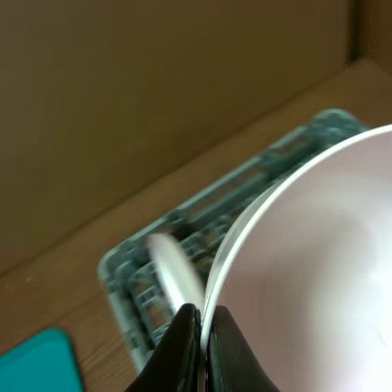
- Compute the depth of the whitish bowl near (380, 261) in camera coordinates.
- Its depth is about 14.0 cm.
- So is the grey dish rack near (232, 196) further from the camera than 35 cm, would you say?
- Yep
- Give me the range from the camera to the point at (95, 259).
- Around 72.1 cm.
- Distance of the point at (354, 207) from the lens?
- I'd estimate 13.2 cm.
